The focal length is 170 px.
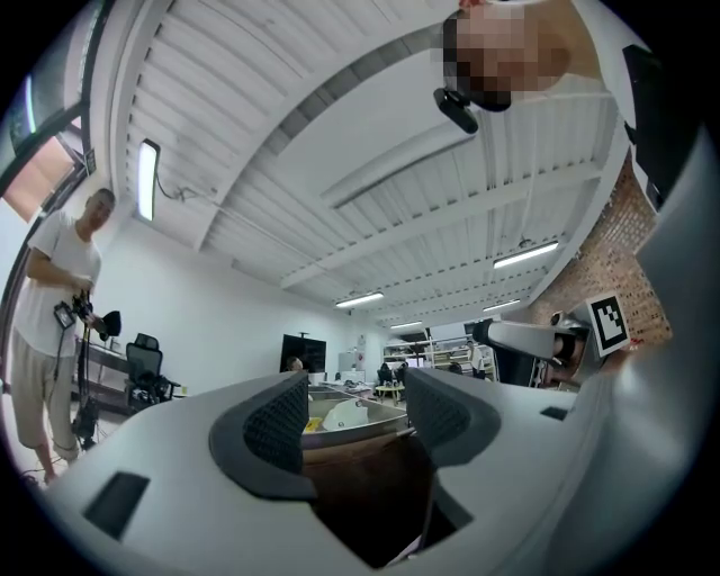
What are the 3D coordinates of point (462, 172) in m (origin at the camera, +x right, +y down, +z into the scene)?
(1.102, -1.194, 1.422)

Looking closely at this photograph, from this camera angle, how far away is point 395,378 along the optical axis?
4.39 metres

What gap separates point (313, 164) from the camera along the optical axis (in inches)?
44.87

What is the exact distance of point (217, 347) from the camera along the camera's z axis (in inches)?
87.56

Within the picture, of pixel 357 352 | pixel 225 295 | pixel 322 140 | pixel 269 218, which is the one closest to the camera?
pixel 322 140

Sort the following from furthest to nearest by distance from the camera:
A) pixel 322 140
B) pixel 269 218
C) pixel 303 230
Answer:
pixel 303 230 → pixel 269 218 → pixel 322 140

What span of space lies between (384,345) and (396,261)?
4011mm

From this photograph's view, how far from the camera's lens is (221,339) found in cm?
230.9

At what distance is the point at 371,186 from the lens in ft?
4.40

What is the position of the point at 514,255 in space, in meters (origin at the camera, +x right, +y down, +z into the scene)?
(2.463, -0.472, 2.091)

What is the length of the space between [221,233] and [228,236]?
134 mm

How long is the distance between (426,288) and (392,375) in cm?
273.2

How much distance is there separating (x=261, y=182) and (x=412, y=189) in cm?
165.9

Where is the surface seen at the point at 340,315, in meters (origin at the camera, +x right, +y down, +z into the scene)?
(-0.541, 0.901, 5.058)

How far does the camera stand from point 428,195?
5.708 ft

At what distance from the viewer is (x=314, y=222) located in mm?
2137

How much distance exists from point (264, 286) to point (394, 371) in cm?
411.2

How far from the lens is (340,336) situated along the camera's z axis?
4822 mm

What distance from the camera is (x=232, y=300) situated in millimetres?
2631

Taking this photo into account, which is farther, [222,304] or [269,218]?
[222,304]

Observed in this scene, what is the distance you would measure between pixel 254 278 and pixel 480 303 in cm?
609.2

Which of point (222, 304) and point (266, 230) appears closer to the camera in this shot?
point (266, 230)
